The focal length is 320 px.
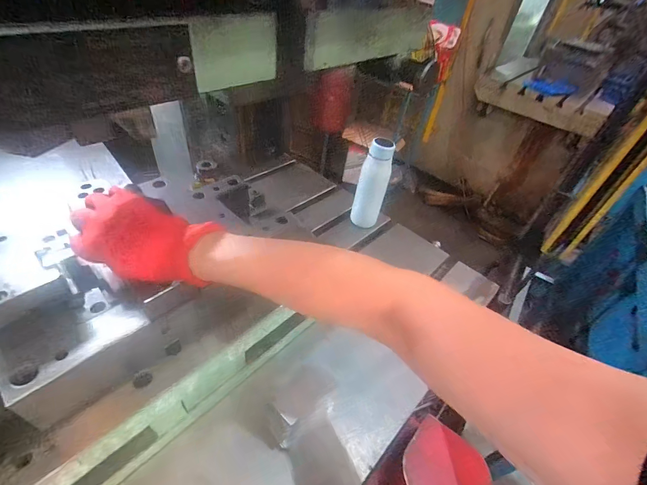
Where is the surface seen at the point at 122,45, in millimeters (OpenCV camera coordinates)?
(-105, -103, 168)

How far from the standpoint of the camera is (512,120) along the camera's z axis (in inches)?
78.08

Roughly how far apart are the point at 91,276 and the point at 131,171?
0.892 meters

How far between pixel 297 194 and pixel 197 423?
0.670 m

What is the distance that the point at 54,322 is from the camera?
13.76 inches

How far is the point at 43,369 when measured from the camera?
1.024ft

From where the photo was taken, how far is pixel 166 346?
40.6 centimetres

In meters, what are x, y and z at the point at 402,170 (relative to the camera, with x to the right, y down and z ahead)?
(0.680, -0.621, 2.769)

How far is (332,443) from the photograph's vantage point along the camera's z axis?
0.464 metres

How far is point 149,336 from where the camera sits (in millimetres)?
399

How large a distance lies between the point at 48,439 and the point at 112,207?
24.7 centimetres

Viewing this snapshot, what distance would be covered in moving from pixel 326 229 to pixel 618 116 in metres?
0.611

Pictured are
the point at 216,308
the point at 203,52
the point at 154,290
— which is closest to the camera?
the point at 203,52

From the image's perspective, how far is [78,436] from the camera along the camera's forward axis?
1.119 ft

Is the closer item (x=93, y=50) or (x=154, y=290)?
(x=93, y=50)

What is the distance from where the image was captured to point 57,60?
154 millimetres

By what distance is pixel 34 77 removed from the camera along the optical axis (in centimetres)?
15.1

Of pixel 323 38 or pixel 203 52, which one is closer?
pixel 203 52

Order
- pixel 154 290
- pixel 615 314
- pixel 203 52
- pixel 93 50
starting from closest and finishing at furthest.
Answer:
pixel 93 50 → pixel 203 52 → pixel 154 290 → pixel 615 314

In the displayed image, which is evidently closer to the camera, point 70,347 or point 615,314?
point 70,347

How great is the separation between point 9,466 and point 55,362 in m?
0.102

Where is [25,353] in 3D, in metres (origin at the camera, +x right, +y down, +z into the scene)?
(-0.299, 0.111, 0.324)

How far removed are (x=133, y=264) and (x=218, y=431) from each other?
30.0 centimetres
